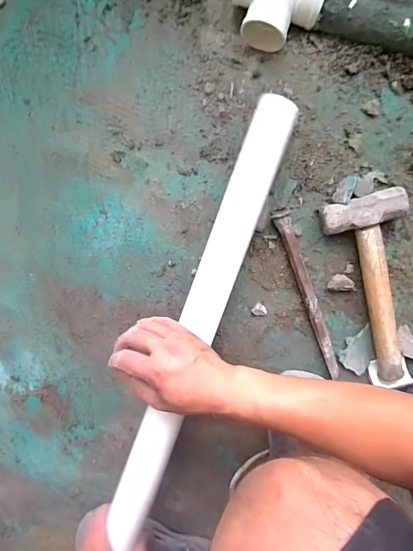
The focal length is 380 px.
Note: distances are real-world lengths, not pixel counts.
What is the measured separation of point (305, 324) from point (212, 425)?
20.2cm

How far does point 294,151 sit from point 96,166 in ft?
0.88

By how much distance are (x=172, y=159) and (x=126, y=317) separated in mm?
234

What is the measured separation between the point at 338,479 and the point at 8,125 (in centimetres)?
55.8

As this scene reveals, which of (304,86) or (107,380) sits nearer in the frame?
(304,86)

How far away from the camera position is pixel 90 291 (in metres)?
0.54

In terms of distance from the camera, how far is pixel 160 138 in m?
0.51

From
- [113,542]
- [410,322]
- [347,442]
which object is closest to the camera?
[347,442]

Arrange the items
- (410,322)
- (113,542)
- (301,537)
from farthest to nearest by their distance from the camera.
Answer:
(410,322) > (113,542) > (301,537)

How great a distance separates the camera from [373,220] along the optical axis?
1.544 ft

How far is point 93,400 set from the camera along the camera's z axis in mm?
565

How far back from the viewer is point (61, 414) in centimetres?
57.0

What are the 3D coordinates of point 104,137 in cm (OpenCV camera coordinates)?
(-13.9, -18.7, 51.1)

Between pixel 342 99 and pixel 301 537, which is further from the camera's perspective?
pixel 342 99

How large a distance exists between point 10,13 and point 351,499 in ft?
2.12

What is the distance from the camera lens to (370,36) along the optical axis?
458 mm

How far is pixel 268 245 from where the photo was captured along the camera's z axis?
1.706 feet

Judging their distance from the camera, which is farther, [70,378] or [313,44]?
[70,378]

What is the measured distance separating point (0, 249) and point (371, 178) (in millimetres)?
524

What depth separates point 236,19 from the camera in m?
0.50

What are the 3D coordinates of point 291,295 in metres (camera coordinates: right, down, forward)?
(0.121, 0.029, 0.532)

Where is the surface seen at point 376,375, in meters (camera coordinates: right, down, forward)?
(0.239, 0.141, 0.527)

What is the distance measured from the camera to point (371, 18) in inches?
17.49
